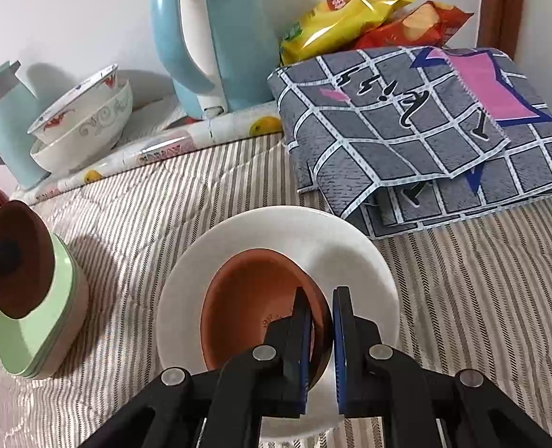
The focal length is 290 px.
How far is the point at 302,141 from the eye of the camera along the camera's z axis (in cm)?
20.8

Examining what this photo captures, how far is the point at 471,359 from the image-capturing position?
0.138 meters

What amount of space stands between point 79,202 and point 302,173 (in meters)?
0.309

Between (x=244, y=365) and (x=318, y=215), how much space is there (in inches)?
3.84

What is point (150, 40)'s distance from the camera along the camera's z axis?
1.232ft

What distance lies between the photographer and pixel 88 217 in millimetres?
307

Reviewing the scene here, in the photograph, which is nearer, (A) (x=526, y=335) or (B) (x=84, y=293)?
(A) (x=526, y=335)

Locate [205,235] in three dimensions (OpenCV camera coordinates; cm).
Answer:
(-4.0, 0.7, 16.5)

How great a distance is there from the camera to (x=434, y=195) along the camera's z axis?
20.2 cm

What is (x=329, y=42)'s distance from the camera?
0.971 feet

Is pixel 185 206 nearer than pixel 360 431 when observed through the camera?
No

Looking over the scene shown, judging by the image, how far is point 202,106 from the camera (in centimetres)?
31.5

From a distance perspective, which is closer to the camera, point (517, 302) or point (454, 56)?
point (517, 302)

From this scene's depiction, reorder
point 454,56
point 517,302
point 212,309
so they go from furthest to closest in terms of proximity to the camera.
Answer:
point 454,56 > point 517,302 > point 212,309

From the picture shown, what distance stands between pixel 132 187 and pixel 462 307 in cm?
34.5

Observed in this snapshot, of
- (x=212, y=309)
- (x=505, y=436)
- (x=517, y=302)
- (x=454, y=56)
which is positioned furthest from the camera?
(x=454, y=56)

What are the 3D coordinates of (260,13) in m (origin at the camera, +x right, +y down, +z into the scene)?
(-0.028, -0.239, 0.271)

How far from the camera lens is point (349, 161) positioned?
0.573ft

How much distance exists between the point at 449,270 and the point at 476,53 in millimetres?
244

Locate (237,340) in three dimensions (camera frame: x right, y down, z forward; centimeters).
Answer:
(-1.9, 5.3, 12.6)

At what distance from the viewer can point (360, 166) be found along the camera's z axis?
0.169 metres

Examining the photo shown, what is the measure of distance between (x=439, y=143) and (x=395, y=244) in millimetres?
94

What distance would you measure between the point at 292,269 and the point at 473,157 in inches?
7.07
